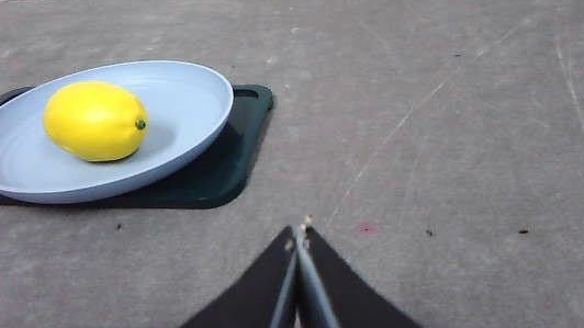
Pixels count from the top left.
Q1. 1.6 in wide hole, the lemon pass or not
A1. No

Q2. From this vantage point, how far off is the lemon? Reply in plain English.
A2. The lemon has a depth from the camera of 13.3 in.

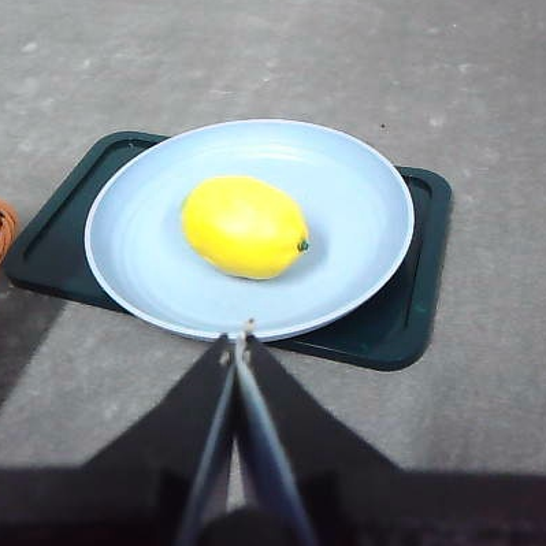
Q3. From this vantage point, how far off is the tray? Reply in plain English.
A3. The tray has a depth from the camera of 13.0 in.

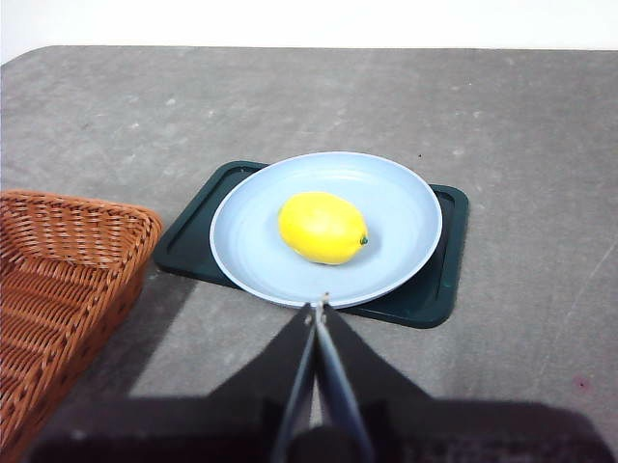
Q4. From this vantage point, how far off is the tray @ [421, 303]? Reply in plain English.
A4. The tray @ [421, 303] has a depth from the camera of 13.0 in.

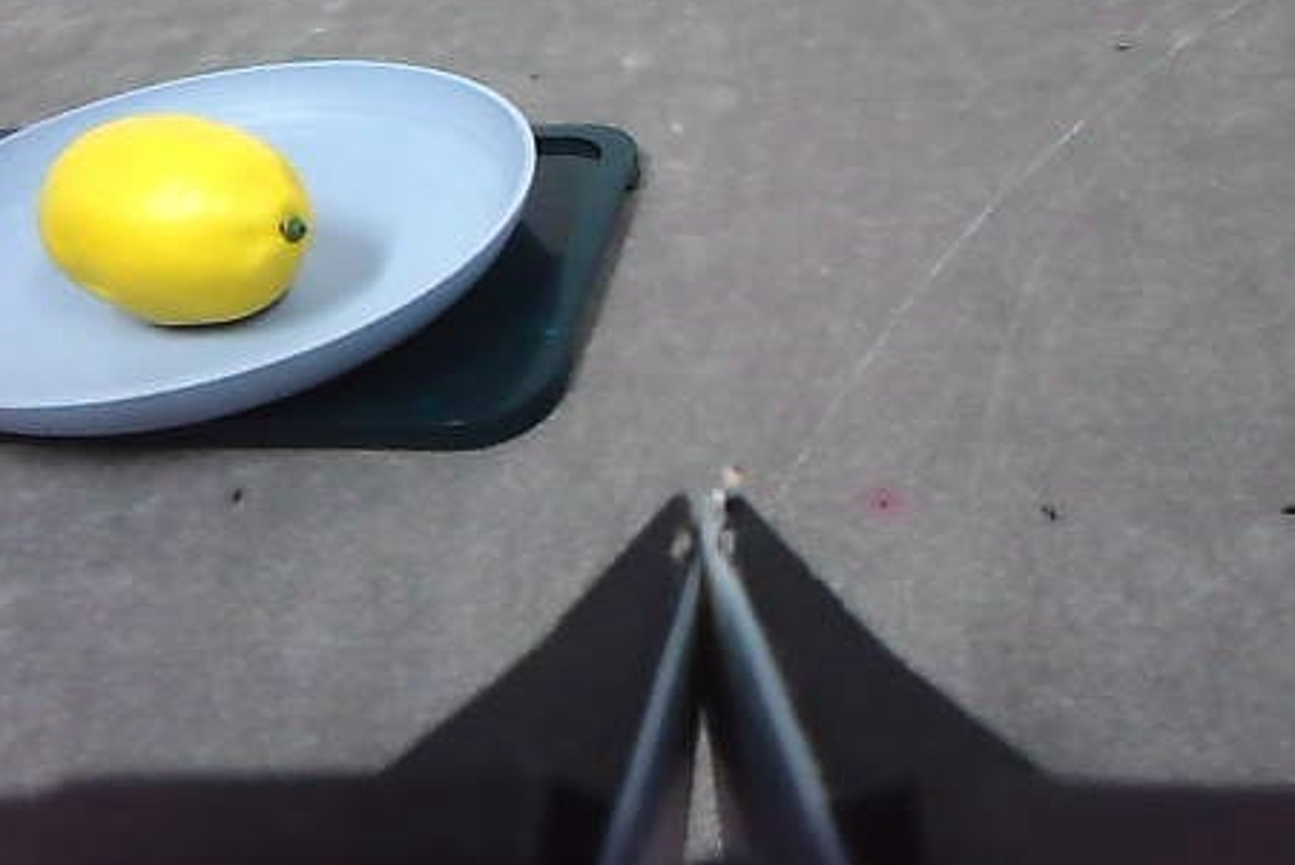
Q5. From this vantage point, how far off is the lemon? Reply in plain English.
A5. The lemon has a depth from the camera of 13.3 in.

